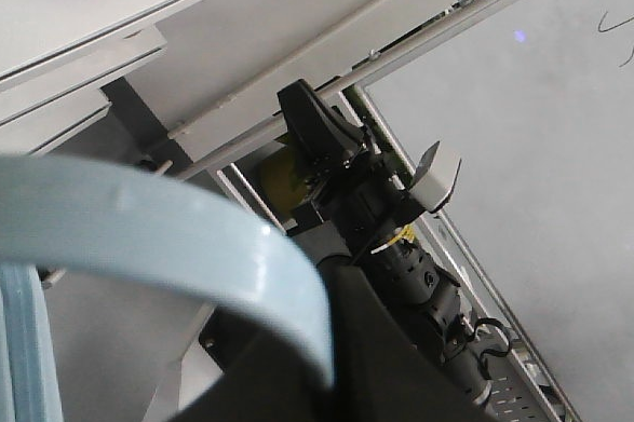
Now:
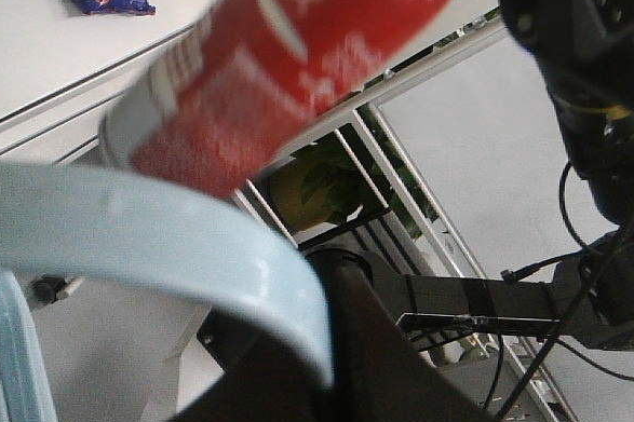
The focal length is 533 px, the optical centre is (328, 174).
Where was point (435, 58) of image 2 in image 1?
[422, 37]
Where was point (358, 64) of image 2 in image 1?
moved
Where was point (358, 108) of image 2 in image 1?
[343, 90]
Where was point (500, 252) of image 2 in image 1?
[491, 234]
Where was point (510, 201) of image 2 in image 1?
[500, 183]
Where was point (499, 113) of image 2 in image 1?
[488, 93]
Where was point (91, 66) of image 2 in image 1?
[56, 42]
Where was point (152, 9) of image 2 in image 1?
out of view
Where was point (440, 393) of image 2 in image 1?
on the gripper
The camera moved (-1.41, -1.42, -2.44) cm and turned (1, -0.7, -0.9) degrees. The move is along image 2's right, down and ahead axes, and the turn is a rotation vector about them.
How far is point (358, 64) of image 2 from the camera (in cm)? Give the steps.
In image 1: it moved, so can't triangulate
Estimated depth: about 15.6 cm
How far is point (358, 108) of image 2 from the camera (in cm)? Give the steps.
In image 1: (343, 90)
Lens distortion: small
Corrected for the turn = (343, 90) rotated by (-1, 0.7, 0.9) degrees = (351, 100)
Shift in y = 100 - 108 = -8 px, too small to triangulate
Estimated depth: about 119.5 cm
